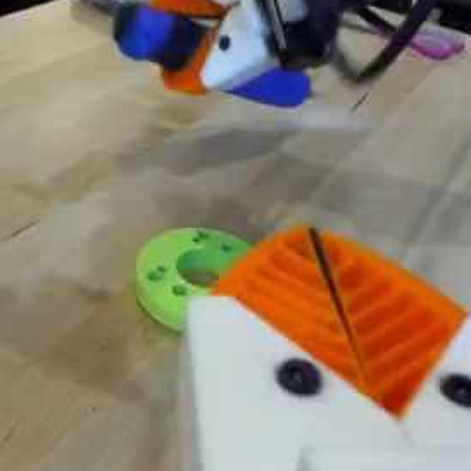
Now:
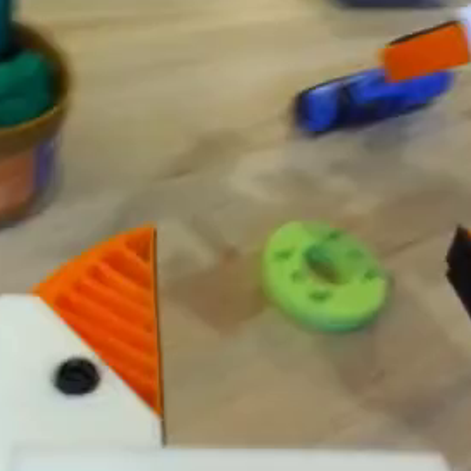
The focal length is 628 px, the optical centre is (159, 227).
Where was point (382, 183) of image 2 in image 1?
[228, 173]
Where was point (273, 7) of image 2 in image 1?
[64, 44]
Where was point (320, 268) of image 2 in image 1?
[198, 274]
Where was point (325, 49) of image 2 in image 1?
[128, 68]
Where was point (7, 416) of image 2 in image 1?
on the gripper
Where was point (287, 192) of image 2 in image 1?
[139, 211]
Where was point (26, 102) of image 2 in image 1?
out of view
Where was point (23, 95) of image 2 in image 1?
out of view
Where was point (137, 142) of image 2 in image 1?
out of view
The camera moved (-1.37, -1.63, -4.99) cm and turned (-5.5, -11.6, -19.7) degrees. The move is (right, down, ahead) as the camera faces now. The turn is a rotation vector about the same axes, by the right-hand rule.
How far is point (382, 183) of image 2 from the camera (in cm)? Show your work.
In image 1: (228, 173)
Lens distortion: small
Without the rotation = (228, 173) rotated by (5.5, 11.6, 19.7) degrees = (387, 159)
Parallax in y = 159 − 183 = -24 px
Pixels from centre = 159 − 227 = -68 px
Depth = (focal length × move down − pixels from centre × move ahead) / parallax = (628 × (-1.63) − (-68) × (-4.99)) / (-24) = (-1023.64 − 339.32) / (-24) = -1362.96 / (-24) = 56.8 cm
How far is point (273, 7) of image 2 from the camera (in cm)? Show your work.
In image 1: (64, 44)
Lens distortion: small
Without the rotation = (64, 44) rotated by (5.5, 11.6, 19.7) degrees = (268, -23)
Parallax in y = -23 − 7 = -30 px
Pixels from centre = -23 − 227 = -250 px
Depth = (focal length × move down − pixels from centre × move ahead) / parallax = (628 × (-1.63) − (-250) × (-4.99)) / (-30) = (-1023.64 − 1247.5) / (-30) = -2271.14 / (-30) = 75.7 cm
